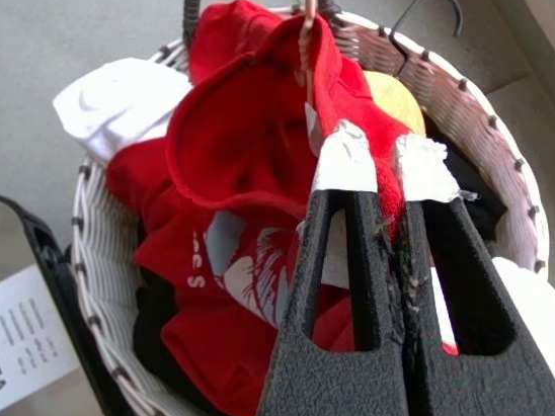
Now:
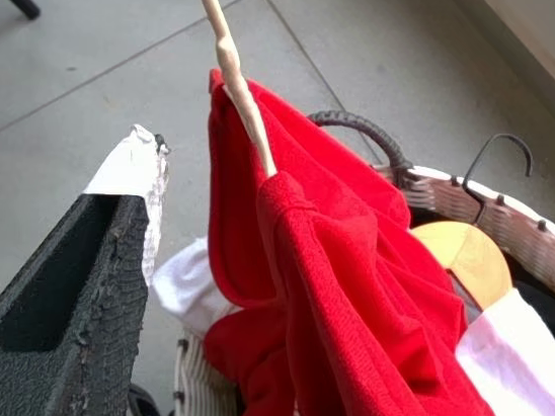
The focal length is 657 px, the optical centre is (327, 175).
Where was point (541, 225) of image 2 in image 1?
[461, 84]
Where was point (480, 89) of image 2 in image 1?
out of view
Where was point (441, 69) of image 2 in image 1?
out of view
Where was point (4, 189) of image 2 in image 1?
out of view
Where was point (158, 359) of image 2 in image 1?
[60, 197]
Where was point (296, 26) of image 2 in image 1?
out of view
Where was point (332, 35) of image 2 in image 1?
out of view
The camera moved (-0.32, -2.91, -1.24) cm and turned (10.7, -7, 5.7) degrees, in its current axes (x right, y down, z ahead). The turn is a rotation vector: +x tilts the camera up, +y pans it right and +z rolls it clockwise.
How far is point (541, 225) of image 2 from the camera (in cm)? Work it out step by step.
In image 1: (461, 84)
Lens distortion: small
Without the rotation = (461, 84) rotated by (-10.7, 7, -5.7) degrees = (541, 189)
Parallax in y = 189 - 225 = -36 px
Pixels from centre = 189 - 175 = 14 px
Depth = (focal length · move down - pixels from centre · move ahead) / parallax = (657 · (-2.91) - 14 · (-1.24)) / (-36) = (-1911.87 - (-17.36)) / (-36) = -1894.51 / (-36) = 52.6 cm
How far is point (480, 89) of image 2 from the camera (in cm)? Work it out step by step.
In image 1: out of view, so can't triangulate
Depth by eye ≈ 97.7 cm
